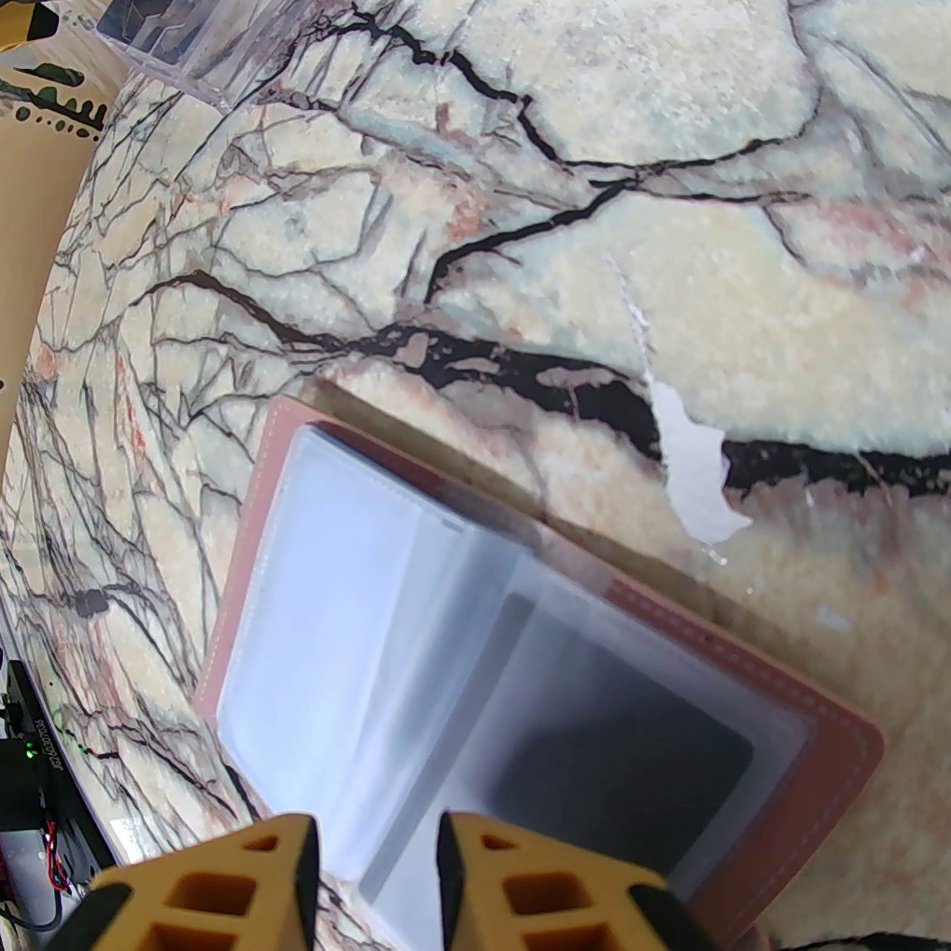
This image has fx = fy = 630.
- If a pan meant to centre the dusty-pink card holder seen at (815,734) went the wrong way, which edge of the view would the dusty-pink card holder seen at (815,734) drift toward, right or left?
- right
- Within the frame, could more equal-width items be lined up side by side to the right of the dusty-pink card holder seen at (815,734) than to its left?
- no
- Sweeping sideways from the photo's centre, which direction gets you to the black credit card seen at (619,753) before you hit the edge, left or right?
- right
